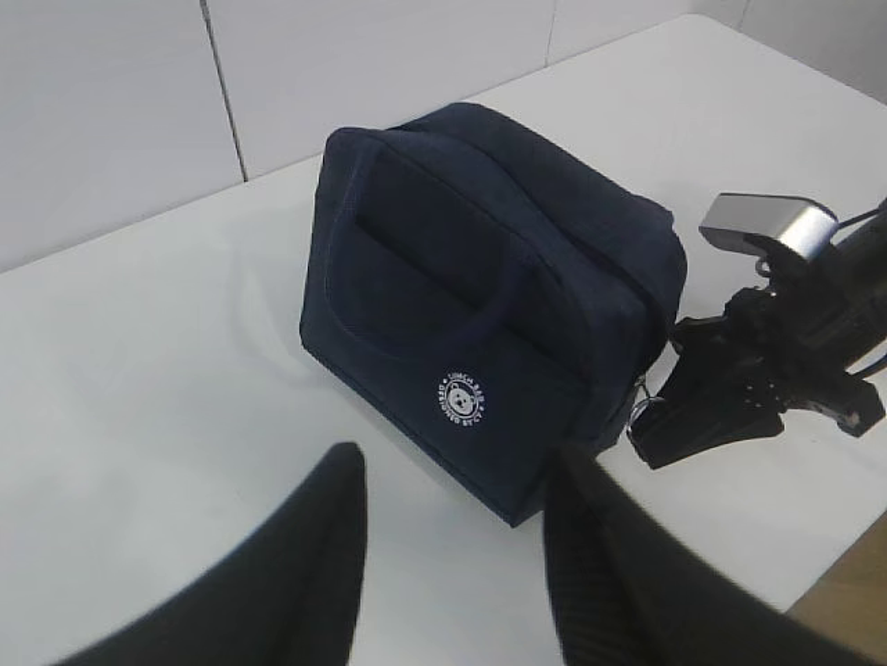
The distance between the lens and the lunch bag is 38.6 cm.
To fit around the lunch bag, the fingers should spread 23.0 cm.
